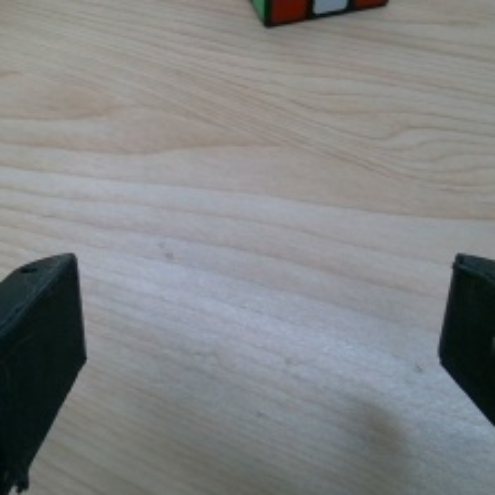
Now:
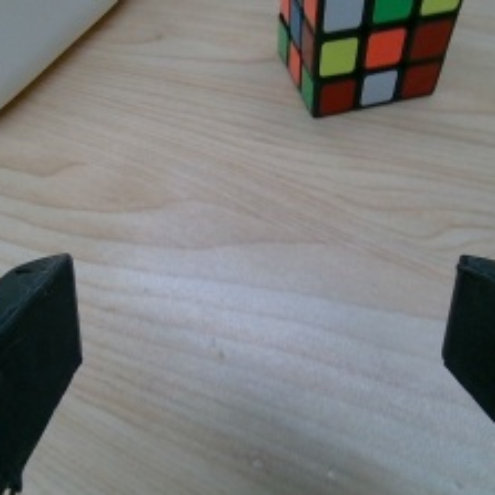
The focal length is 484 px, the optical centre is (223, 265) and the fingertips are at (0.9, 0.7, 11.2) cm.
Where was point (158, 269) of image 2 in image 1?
[101, 174]
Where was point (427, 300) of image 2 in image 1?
[383, 197]
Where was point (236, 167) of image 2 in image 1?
[184, 74]
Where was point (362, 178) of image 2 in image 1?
[317, 84]
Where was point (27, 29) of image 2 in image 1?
out of view
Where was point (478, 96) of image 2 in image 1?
[431, 7]
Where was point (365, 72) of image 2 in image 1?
out of view
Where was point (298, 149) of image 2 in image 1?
[250, 57]
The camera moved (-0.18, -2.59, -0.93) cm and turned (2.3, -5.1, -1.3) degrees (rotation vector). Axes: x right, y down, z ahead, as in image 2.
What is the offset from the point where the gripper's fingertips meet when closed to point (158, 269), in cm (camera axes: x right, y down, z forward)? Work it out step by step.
In image 1: (101, 174)
Lens distortion: small
With the camera's turn undone = (101, 174) rotated by (-2.3, 5.1, 1.3) degrees = (148, 193)
Disparity in y = 193 - 269 = -76 px
Pixels from centre = 193 - 265 = -72 px
Depth = (focal length * move down - pixels from centre * move ahead) / disparity = (484 * (-2.59) - (-72) * (-0.93)) / (-76) = (-1253.56 - 66.96) / (-76) = -1320.52 / (-76) = 17.4 cm
Right of the camera = (x - centre x) * depth / focal length = (158 - 223) * 17.4 / 484 = -2.3 cm
Down from the camera = (y - centre y) * depth / focal length = (269 - 265) * 17.4 / 484 = 0.1 cm
Offset = (right, down, depth) - fingertips = (-2.3, 0.1, 17.4) - (0.9, 0.7, 11.2) = (-3.2, -0.6, 6.2) cm
Between the fingers? no
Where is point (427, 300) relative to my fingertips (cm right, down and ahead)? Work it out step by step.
In image 1: (383, 197)
Lens distortion: small
With the camera's turn undone = (383, 197) rotated by (-2.3, 5.1, 1.3) degrees = (433, 219)
Disparity in y = 219 - 300 = -81 px
Pixels from centre = 219 - 265 = -46 px
Depth = (focal length * move down - pixels from centre * move ahead) / disparity = (484 * (-2.59) - (-46) * (-0.93)) / (-81) = (-1253.56 - 42.78) / (-81) = -1296.34 / (-81) = 16.0 cm
Right of the camera = (x - centre x) * depth / focal length = (427 - 223) * 16.0 / 484 = 6.7 cm
Down from the camera = (y - centre y) * depth / focal length = (300 - 265) * 16.0 / 484 = 1.2 cm
Offset = (right, down, depth) - fingertips = (6.7, 1.2, 16.0) - (0.9, 0.7, 11.2) = (5.8, 0.5, 4.8) cm
Between the fingers? no
